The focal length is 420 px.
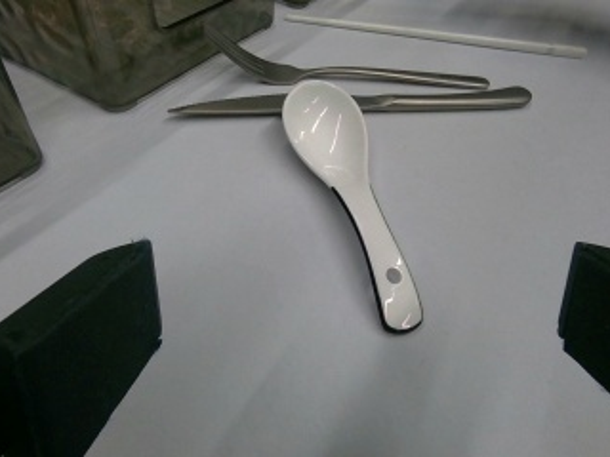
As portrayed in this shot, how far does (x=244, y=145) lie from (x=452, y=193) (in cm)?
11.0

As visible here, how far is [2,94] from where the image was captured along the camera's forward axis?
0.167m

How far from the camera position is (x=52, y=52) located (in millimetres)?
214

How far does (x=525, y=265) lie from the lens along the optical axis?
18.3 cm

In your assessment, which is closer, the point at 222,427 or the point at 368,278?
the point at 222,427

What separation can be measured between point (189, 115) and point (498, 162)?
17.3 centimetres

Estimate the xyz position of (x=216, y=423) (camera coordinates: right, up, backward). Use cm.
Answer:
(-2.8, -6.1, -13.1)

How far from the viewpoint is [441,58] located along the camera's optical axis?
301 millimetres

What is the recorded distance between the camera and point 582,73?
0.311m

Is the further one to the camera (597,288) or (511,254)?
(511,254)

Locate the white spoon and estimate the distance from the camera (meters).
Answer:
(351, 179), 0.192 meters

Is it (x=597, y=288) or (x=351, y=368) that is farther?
(x=351, y=368)

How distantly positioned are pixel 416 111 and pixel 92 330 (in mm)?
230

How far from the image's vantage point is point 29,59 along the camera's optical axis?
0.231 meters

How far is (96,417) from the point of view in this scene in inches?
2.65

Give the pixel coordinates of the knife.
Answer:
(366, 101)

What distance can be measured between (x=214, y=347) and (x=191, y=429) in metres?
0.027

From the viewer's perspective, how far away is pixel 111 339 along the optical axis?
70mm

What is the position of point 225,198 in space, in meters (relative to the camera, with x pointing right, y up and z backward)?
(-0.036, 0.014, -0.191)
